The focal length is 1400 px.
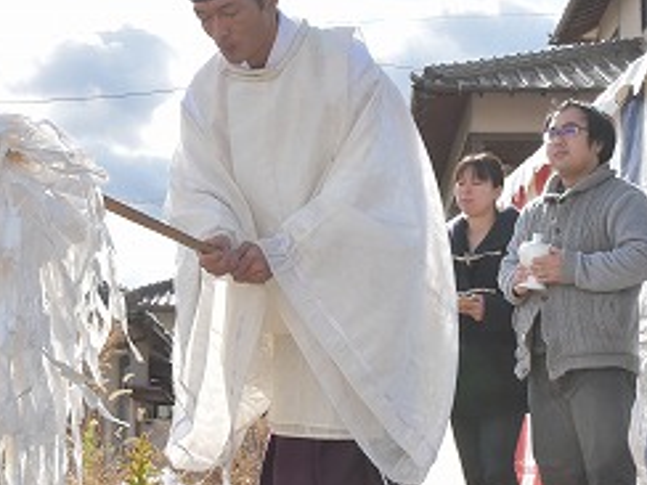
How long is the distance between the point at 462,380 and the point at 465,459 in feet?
0.98

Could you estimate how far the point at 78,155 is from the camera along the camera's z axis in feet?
10.6

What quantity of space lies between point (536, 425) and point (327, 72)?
162 cm

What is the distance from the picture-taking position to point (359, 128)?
3.57 meters

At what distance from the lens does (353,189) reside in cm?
346

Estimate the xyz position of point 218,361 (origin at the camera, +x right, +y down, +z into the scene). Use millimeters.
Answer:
(-271, 312, 3671)

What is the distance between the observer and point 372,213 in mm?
3455

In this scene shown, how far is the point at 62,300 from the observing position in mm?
3168

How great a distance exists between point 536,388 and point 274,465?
137 centimetres

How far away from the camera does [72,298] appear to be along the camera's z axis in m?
3.18

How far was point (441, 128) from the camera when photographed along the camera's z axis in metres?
17.4

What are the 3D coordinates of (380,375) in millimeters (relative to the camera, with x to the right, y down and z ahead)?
(141, 325, 3412)

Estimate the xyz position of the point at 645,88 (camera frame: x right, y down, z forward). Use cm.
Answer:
(137, -66, 587)

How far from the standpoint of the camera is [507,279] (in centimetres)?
476

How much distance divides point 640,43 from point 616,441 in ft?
39.2

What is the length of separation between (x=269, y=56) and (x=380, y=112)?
0.32 m

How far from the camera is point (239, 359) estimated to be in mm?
3557

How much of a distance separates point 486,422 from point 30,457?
242cm
